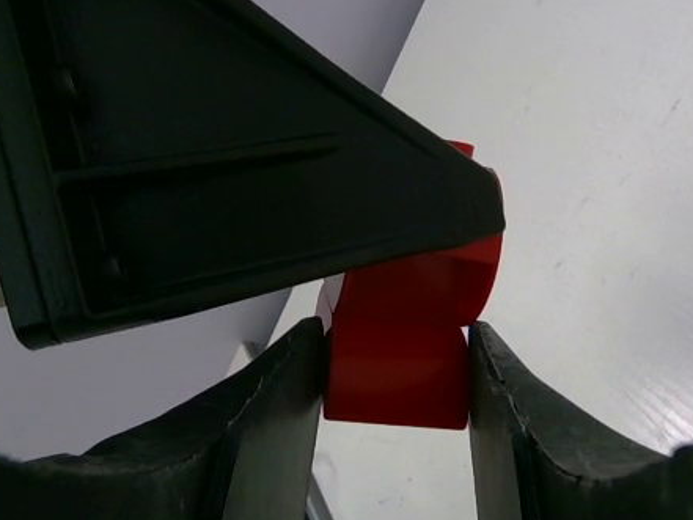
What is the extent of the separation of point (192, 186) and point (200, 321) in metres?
0.603

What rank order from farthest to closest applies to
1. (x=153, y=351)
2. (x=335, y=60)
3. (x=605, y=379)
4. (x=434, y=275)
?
(x=153, y=351), (x=335, y=60), (x=605, y=379), (x=434, y=275)

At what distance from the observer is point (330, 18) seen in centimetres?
57.9

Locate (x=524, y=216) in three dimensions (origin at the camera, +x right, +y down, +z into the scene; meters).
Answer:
(0.111, -0.027, 0.375)

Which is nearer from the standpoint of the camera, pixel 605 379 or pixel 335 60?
pixel 605 379

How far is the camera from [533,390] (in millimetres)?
97

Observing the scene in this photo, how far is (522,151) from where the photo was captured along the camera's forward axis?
388mm

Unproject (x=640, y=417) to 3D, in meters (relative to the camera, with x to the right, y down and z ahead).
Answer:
(0.139, 0.075, 0.278)

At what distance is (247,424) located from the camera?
0.284 ft

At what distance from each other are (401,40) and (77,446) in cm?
55.4

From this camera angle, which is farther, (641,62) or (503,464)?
(641,62)

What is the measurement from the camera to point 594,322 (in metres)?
0.312

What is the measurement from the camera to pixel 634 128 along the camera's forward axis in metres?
0.317

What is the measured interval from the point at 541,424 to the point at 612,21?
0.336 m

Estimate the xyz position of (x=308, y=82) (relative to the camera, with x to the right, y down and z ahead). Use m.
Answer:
(-0.006, -0.030, 0.105)

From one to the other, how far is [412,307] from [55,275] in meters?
0.069

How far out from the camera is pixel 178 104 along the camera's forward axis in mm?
100

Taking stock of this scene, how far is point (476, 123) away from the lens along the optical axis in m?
0.436

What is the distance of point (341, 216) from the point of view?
0.110m

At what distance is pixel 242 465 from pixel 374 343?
57 millimetres

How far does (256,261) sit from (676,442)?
23.8 centimetres

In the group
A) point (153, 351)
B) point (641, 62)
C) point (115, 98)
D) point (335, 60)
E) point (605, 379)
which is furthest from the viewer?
point (153, 351)

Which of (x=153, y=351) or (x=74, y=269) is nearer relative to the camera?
(x=74, y=269)
